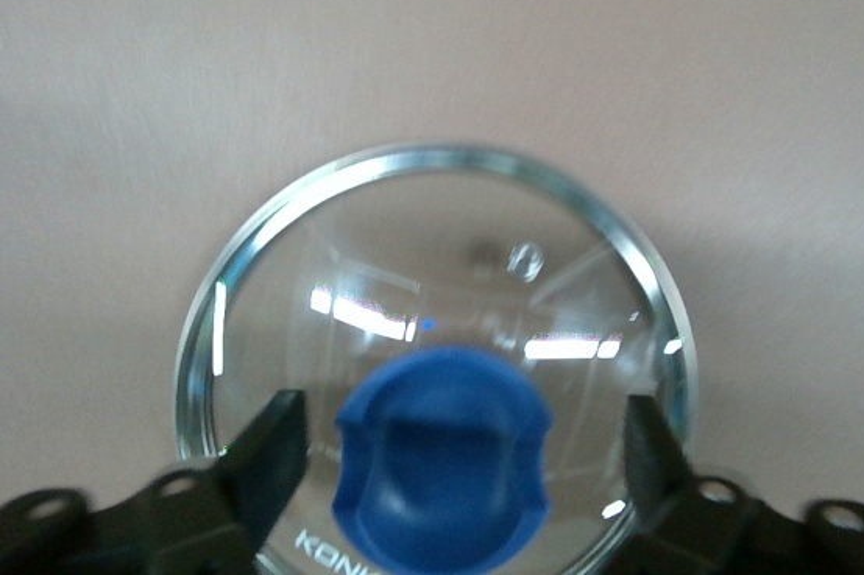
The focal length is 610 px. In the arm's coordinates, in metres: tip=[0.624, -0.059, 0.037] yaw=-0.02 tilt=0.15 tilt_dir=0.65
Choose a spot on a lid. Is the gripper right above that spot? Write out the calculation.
Lid: at (465, 317)
Spot straight below the gripper: (466, 436)
Error right in the picture ≈ 0.003 m
Error up in the picture ≈ 0.025 m
Picture right, in the arm's axes = (cos(yaw), sin(yaw)) = (cos(-0.02), sin(-0.02)) = (1.000, -0.020)
Picture up, in the arm's axes = (-sin(yaw), cos(yaw)) = (0.020, 1.000)
Move = error right × picture right + error up × picture up = 0.003 × (1.000, -0.020) + 0.025 × (0.020, 1.000) = (0.004, 0.025) m
Goal = tip + move = (0.624, -0.059) + (0.004, 0.025) = (0.628, -0.034) m
Distance to move = √(0.004² + 0.025²) = 0.025 m
Lined up (within 0.02 m)? 0.025 ≥ 0.02, so no
